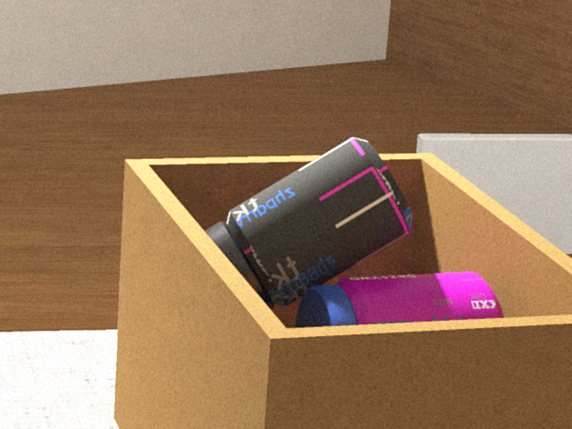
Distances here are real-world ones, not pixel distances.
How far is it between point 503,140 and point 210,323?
2707mm

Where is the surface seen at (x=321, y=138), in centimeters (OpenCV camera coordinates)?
(8.0, -17.2, 448.9)

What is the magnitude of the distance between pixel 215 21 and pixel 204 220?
3790 mm

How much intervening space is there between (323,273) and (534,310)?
11.8cm

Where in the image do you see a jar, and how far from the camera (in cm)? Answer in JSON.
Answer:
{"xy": [315, 222], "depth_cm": 108.7}

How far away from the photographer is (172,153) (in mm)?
4292

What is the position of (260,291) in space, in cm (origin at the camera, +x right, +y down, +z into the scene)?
(-1.4, 4.3, 109.3)

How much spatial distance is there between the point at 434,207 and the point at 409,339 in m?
0.286

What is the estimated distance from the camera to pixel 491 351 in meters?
0.964

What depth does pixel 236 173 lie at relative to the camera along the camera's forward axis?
1209 mm

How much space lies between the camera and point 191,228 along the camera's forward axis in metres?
1.077

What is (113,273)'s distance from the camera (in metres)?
3.516

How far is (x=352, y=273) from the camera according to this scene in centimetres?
125.4

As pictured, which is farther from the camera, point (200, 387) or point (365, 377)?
point (200, 387)

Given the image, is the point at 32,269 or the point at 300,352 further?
the point at 32,269

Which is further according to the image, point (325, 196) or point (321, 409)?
point (325, 196)

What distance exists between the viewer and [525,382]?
3.201 ft

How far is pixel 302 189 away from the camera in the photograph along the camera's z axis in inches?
43.10
